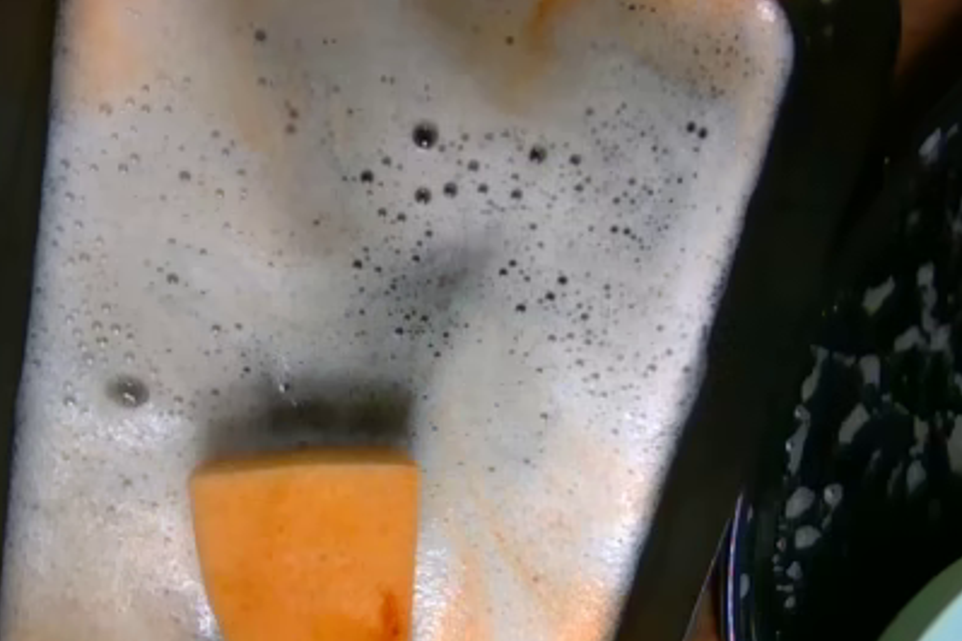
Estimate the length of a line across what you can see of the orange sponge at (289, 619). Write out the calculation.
Real size ≈ 4.9 cm
Opposite edges: (219, 620), (412, 618)
Size in pixels = √((412 - 219)² + (620 - 618)²) = 193 px
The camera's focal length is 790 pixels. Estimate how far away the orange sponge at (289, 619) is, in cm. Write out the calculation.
Depth = focal length · real size / size in pixels = 790 · 4.9 / 193 = 20.1 cm
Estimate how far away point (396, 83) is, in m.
0.184
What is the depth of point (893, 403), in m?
0.235
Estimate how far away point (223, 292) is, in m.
0.194
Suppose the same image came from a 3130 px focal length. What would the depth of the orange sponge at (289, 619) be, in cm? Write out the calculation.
Depth = focal length · real size / size in pixels = 3130 · 4.9 / 193 = 79.5 cm
